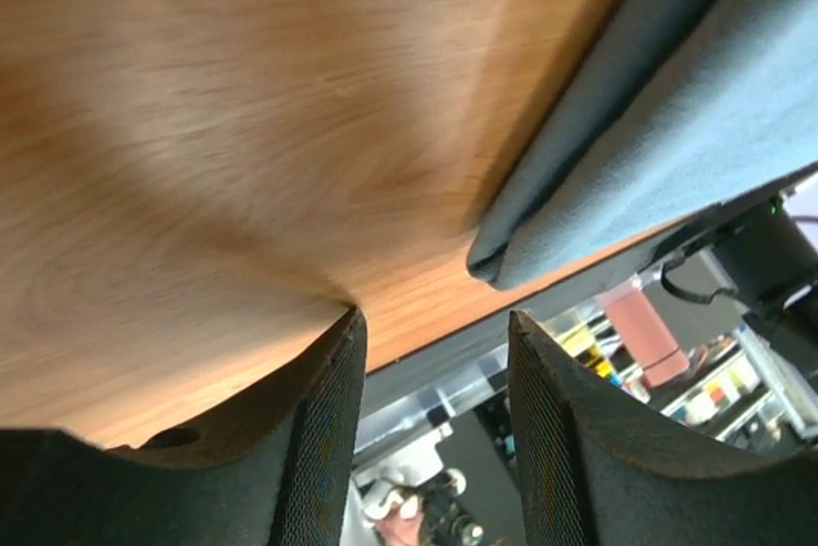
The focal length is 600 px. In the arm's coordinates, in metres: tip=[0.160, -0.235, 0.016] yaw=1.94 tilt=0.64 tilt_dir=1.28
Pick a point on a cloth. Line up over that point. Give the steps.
Cloth: pixel (756, 51)
Where the gripper would land: (411, 281)
Error right in the picture ≈ 0.040 m
Error up in the picture ≈ 0.090 m
Picture right, in the arm's axes = (cos(yaw), sin(yaw)) = (cos(1.94), sin(1.94)) = (-0.361, 0.933)
Picture up, in the arm's axes = (-sin(yaw), cos(yaw)) = (-0.933, -0.361)
Move = error right * picture right + error up * picture up = 0.040 * (-0.361, 0.933) + 0.090 * (-0.933, -0.361) = (-0.098, 0.005) m
New position = tip + move = (0.160, -0.235) + (-0.098, 0.005) = (0.062, -0.230) m
Distance to move = sqrt((-0.098)^2 + 0.005^2) = 0.098 m
Already lined up (within 0.02 m)? 0.098 >= 0.02, so no
